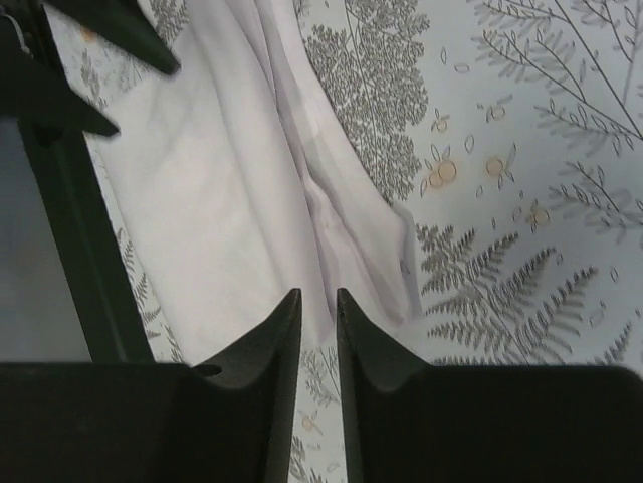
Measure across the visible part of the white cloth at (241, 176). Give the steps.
True span ≈ 25.4 cm
Edges: (179, 38), (316, 343)
Span in pixels = √((316 − 179)² + (343 − 38)²) = 334 px
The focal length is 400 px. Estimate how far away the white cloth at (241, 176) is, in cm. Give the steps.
Depth = focal length × true span ÷ span in pixels = 400 × 25.4 ÷ 334 = 30.4 cm
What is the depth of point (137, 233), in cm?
34.9
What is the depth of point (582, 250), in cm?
18.5
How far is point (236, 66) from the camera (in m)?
0.264
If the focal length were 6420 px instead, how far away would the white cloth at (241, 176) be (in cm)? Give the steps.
Depth = focal length × true span ÷ span in pixels = 6420 × 25.4 ÷ 334 = 488.2 cm
